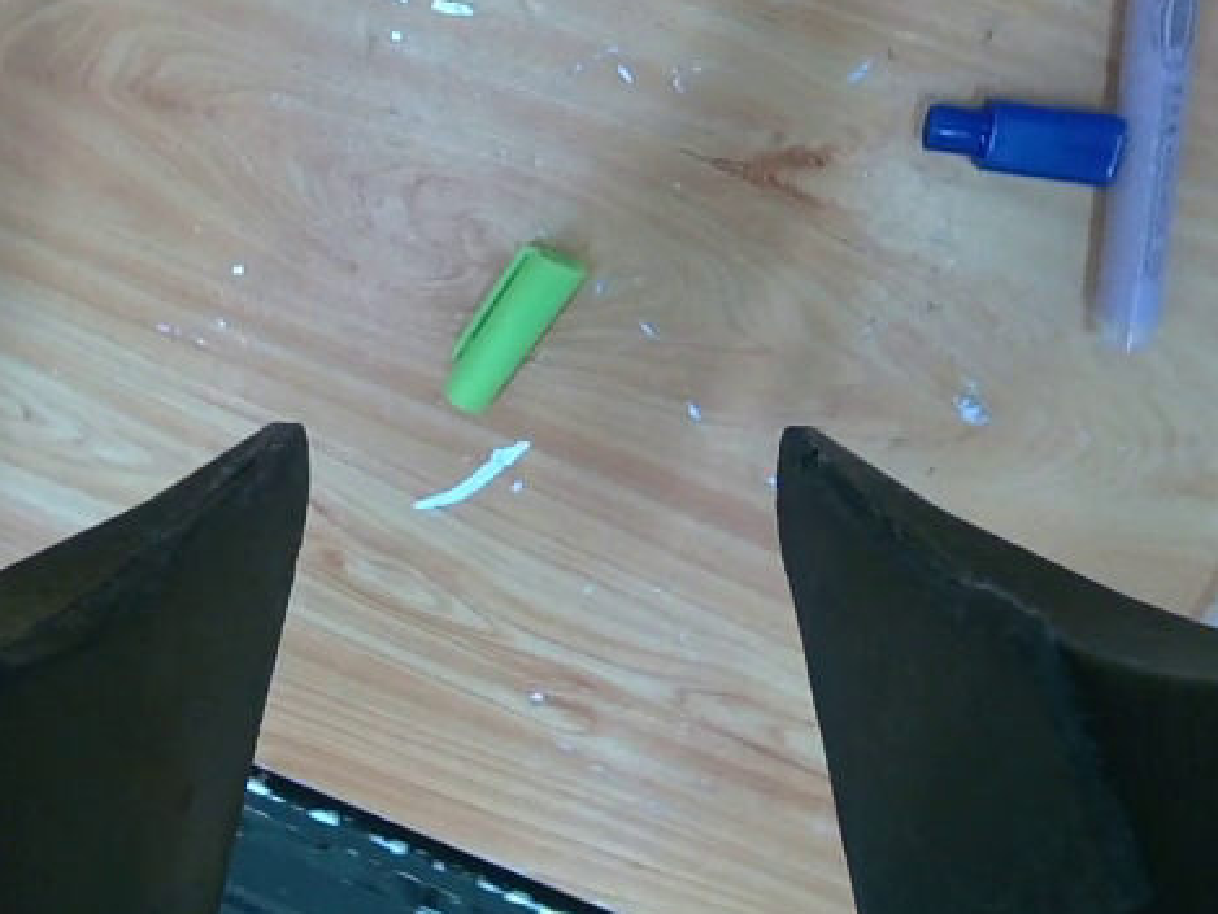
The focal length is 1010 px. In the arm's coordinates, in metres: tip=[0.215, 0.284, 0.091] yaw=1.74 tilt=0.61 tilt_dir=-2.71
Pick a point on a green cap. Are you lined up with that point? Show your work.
Green cap: pixel (510, 325)
Spot straight below the gripper: (581, 308)
Gap right in the image ~ -0.015 m
Gap up in the image ~ -0.003 m
Image right, in the arm's axes = (cos(yaw), sin(yaw)) = (cos(1.74), sin(1.74)) = (-0.168, 0.986)
Image up, in the arm's axes = (-sin(yaw), cos(yaw)) = (-0.986, -0.168)
Move = gap right * image right + gap up * image up = -0.015 * (-0.168, 0.986) + (-0.003) * (-0.986, -0.168) = (0.005, -0.014) m
Target = tip + move = (0.215, 0.284) + (0.005, -0.014) = (0.220, 0.270) m
Distance to move = sqrt(0.005**2 + (-0.014)**2) = 0.015 m
Lined up (within 0.02 m)? 0.015 < 0.02, so yes
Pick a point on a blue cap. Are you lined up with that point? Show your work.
Blue cap: pixel (1024, 141)
Spot straight below the gripper: (581, 308)
Gap right in the image ~ 0.083 m
Gap up in the image ~ 0.040 m
Image right, in the arm's axes = (cos(yaw), sin(yaw)) = (cos(1.74), sin(1.74)) = (-0.168, 0.986)
Image up, in the arm's axes = (-sin(yaw), cos(yaw)) = (-0.986, -0.168)
Move = gap right * image right + gap up * image up = 0.083 * (-0.168, 0.986) + 0.040 * (-0.986, -0.168) = (-0.053, 0.075) m
Target = tip + move = (0.215, 0.284) + (-0.053, 0.075) = (0.162, 0.359) m
Distance to move = sqrt((-0.053)**2 + 0.075**2) = 0.092 m
Lined up (within 0.02 m)? 0.092 >= 0.02, so no
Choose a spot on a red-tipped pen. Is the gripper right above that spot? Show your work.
Red-tipped pen: pixel (1151, 118)
Spot straight below the gripper: (581, 308)
Gap right in the image ~ 0.105 m
Gap up in the image ~ 0.045 m
Image right, in the arm's axes = (cos(yaw), sin(yaw)) = (cos(1.74), sin(1.74)) = (-0.168, 0.986)
Image up, in the arm's axes = (-sin(yaw), cos(yaw)) = (-0.986, -0.168)
Move = gap right * image right + gap up * image up = 0.105 * (-0.168, 0.986) + 0.045 * (-0.986, -0.168) = (-0.062, 0.096) m
Target = tip + move = (0.215, 0.284) + (-0.062, 0.096) = (0.153, 0.380) m
Distance to move = sqrt((-0.062)**2 + 0.096**2) = 0.114 m
Lined up (within 0.02 m)? 0.114 >= 0.02, so no
